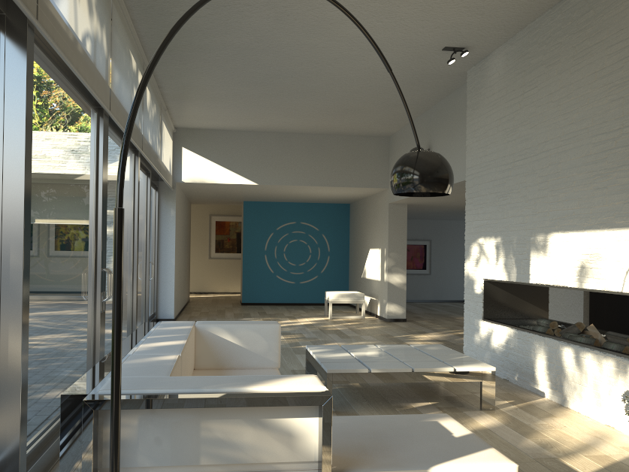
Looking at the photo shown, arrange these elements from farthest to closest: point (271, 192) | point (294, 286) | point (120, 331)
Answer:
point (294, 286) > point (271, 192) > point (120, 331)

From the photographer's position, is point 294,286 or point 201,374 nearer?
point 201,374

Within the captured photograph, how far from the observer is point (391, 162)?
10.9 metres

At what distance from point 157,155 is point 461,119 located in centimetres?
366

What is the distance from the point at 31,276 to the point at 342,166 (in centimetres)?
803

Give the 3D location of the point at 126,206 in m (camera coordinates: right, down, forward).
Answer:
(-1.72, -0.27, 6.15)

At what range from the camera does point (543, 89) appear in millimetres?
5308

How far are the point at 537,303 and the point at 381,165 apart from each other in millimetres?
4919

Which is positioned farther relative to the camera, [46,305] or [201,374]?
[201,374]

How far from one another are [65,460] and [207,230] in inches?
622

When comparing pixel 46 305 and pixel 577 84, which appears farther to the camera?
pixel 577 84

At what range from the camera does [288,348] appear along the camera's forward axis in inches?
304

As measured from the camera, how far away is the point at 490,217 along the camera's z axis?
6319 millimetres

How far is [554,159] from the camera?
16.7ft

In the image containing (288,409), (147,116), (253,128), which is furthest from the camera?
(253,128)

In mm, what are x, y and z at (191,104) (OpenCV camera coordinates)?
(-1628, -1732, 8875)

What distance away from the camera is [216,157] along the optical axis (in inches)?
418

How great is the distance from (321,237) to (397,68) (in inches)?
297

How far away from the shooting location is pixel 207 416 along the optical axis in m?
2.17

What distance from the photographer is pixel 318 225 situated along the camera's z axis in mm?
14279

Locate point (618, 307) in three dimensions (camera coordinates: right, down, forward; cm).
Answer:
(395, 93, 859)

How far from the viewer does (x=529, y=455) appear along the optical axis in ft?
12.0

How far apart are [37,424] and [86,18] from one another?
7.62 feet
